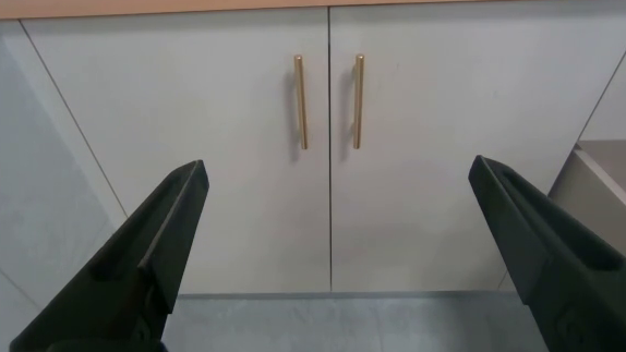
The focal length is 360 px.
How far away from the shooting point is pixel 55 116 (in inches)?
21.25

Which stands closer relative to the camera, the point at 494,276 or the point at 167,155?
the point at 167,155

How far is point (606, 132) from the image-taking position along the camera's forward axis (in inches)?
21.93

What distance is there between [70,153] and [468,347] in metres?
0.945

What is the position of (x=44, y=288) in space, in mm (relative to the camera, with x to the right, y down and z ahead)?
(-409, 171, 528)

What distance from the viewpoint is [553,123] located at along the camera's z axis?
1.794ft

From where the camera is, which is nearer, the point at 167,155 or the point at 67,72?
the point at 67,72

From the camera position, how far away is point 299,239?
727mm

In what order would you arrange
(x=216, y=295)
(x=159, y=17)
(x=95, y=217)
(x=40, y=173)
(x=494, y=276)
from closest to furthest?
1. (x=159, y=17)
2. (x=40, y=173)
3. (x=95, y=217)
4. (x=494, y=276)
5. (x=216, y=295)

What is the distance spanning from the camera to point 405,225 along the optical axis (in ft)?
2.297

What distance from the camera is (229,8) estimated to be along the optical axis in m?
0.429

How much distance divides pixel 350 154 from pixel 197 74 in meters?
0.260

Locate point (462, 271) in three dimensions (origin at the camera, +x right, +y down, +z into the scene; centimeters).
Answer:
(34.1, 21.9, 80.1)

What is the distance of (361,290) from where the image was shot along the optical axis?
0.850 metres

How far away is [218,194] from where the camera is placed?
0.642 meters

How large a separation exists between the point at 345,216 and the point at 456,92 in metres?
0.300

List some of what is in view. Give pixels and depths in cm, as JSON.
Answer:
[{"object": "cabinet doors", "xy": [326, 149], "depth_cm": 57.9}]

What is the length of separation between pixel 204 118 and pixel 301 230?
29.6 centimetres
